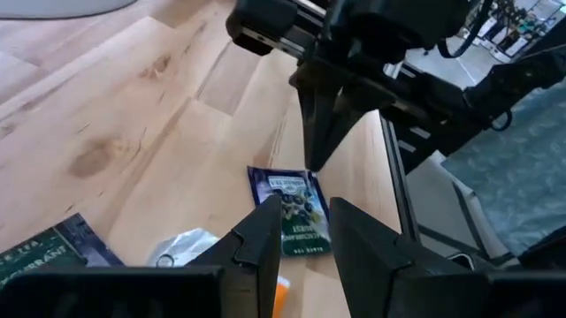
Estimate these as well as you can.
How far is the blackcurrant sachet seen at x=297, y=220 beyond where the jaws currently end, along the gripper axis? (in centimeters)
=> 9.1 centimeters or so.
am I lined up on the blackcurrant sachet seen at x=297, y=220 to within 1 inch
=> No.
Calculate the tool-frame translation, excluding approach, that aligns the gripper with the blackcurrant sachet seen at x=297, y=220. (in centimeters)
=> Go 0.1 centimeters left and 6.0 centimeters down.
